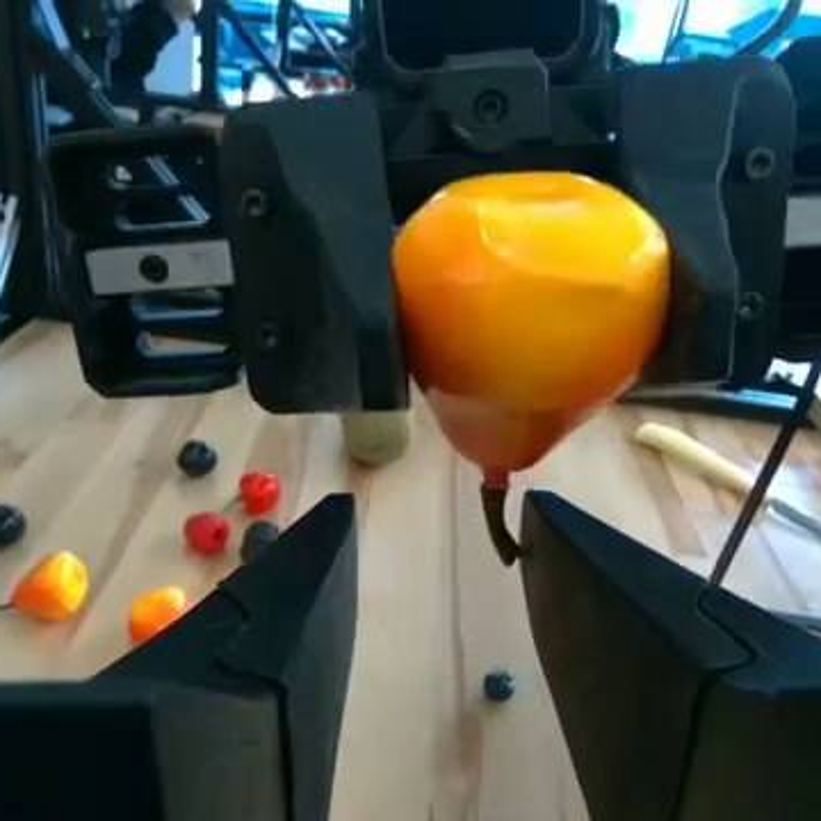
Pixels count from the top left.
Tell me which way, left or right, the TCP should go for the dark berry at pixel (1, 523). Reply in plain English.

Aligning the TCP with the dark berry at pixel (1, 523) requires a shift to the left.

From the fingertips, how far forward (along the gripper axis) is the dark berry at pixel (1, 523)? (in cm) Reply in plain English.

The forward offset of the dark berry at pixel (1, 523) from the gripper's fingertips along the approach axis is 25.2 centimeters.

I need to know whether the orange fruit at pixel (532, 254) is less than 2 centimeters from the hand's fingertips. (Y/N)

N

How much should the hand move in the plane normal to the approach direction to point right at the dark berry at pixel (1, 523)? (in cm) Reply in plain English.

To center the dark berry at pixel (1, 523) on the tool axis, the gripper moves 21.4 centimeters left and 14.2 centimeters down.

